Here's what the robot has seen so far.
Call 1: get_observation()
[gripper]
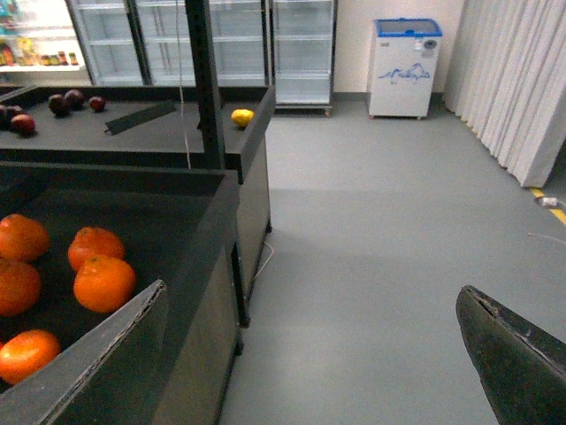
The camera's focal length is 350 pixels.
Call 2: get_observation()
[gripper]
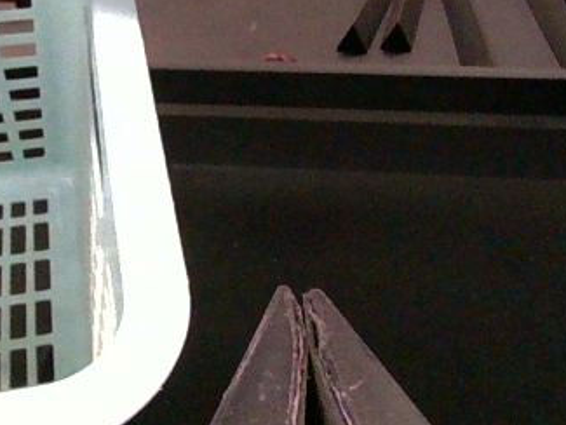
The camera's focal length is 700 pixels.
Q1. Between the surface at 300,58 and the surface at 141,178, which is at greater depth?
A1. surface at 300,58

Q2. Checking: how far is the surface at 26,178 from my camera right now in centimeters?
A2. 43.5

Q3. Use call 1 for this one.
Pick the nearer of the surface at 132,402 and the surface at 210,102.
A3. surface at 132,402

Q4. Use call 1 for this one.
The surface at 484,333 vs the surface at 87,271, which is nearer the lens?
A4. surface at 484,333

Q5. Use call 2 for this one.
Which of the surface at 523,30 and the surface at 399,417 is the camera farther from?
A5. surface at 523,30

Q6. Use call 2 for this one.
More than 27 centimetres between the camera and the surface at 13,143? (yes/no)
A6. yes

